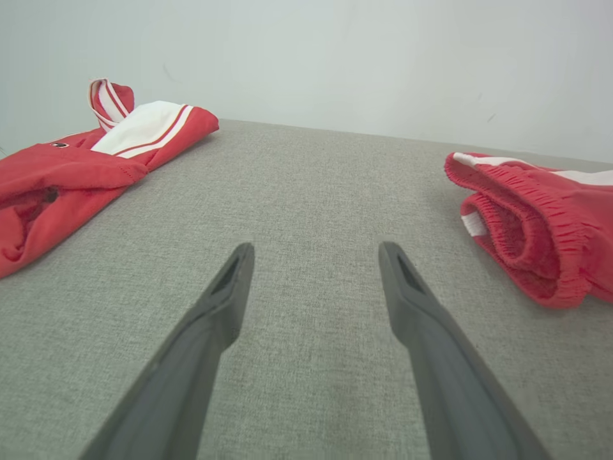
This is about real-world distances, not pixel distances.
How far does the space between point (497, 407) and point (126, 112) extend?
0.45 metres

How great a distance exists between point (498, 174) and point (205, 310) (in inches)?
8.29

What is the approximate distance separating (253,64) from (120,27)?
9.34 inches

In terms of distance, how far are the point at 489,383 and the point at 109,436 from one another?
0.234 ft

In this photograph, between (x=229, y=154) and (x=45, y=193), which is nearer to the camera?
(x=45, y=193)

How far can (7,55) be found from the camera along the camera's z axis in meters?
0.57

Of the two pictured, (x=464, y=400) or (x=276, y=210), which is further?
(x=276, y=210)

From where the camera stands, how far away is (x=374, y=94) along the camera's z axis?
1.827 ft

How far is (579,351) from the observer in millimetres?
168

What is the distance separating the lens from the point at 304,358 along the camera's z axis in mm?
164

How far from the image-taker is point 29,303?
18.5 cm

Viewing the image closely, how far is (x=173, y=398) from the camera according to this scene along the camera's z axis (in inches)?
2.37

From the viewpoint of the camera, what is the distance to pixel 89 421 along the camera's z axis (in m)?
0.14

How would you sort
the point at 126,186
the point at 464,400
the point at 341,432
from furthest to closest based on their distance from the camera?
1. the point at 126,186
2. the point at 341,432
3. the point at 464,400

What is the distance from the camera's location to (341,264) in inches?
8.31

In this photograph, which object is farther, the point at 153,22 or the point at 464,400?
the point at 153,22

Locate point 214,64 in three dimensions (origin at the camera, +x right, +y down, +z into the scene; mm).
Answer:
(-162, -294, 557)

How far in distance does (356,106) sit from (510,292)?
463mm

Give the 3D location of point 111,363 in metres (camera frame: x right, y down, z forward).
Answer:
(-0.104, 0.071, 0.160)

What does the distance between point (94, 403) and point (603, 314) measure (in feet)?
0.99

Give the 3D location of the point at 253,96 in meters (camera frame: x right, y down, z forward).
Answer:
(-0.098, -0.246, 0.582)

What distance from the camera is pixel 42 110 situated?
63.1cm

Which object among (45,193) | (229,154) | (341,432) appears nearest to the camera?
(341,432)
